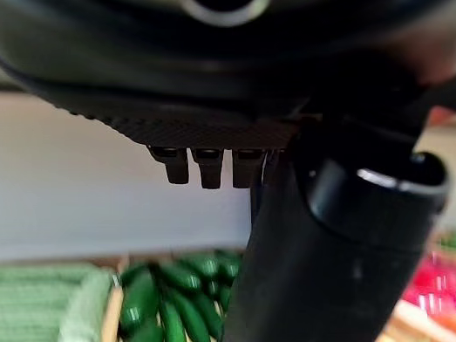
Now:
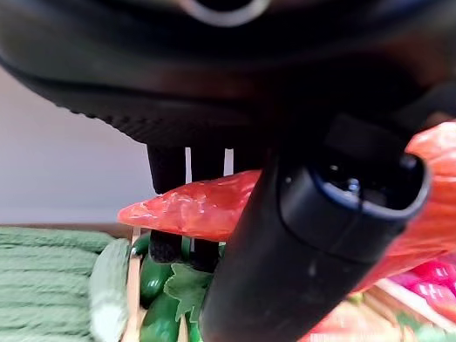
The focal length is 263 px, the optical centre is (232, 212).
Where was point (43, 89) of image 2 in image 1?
on the gripper
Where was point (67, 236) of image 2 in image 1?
[50, 269]
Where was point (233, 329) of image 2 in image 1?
on the gripper
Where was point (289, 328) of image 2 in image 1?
on the gripper
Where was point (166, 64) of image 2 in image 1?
on the gripper
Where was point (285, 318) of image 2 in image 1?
on the gripper
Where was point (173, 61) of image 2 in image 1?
on the gripper
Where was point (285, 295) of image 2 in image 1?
on the gripper
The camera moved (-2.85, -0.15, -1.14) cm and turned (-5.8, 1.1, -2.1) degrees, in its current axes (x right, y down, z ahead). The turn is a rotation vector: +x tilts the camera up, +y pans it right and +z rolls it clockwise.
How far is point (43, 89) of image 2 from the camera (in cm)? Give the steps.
Match in image 1: it moves with the camera, so can't triangulate
Depth by eye ≈ 5.2 cm
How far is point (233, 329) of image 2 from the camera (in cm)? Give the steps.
Match in image 1: it moves with the camera, so can't triangulate
Depth by eye ≈ 7.8 cm
